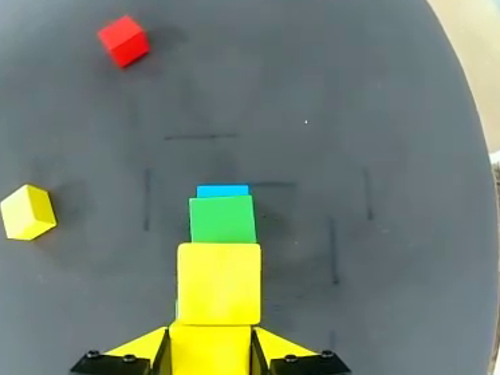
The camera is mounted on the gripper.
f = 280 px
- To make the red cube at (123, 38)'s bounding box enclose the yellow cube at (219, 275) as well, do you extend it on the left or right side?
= right
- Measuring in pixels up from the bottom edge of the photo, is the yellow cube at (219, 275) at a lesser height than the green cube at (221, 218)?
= yes
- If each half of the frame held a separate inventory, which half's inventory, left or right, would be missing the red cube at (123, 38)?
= right
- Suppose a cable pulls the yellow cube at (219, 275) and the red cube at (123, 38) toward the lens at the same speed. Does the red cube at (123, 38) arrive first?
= no
